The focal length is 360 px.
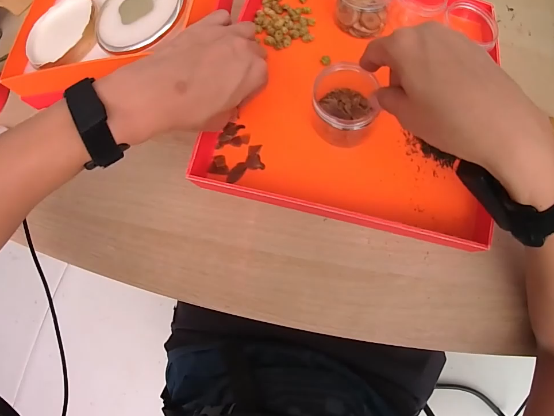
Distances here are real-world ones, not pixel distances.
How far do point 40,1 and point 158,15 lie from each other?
0.793 ft

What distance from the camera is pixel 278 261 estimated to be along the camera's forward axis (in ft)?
1.125

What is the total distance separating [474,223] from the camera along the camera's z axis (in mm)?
320

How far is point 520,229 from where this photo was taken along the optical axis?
0.195m

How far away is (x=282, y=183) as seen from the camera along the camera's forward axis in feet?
1.154

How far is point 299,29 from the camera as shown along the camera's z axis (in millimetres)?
369

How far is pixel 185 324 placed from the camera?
0.587m

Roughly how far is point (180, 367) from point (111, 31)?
1.612 feet

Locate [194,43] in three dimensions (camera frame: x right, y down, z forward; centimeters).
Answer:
(-6.5, -13.2, 25.7)

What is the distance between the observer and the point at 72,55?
1.145ft

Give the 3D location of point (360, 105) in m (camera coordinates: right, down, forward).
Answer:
(0.084, -0.101, 0.337)

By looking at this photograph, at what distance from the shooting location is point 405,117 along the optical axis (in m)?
0.221

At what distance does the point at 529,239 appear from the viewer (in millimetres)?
189

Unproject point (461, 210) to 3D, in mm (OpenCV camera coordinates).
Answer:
(187, 3, 324)
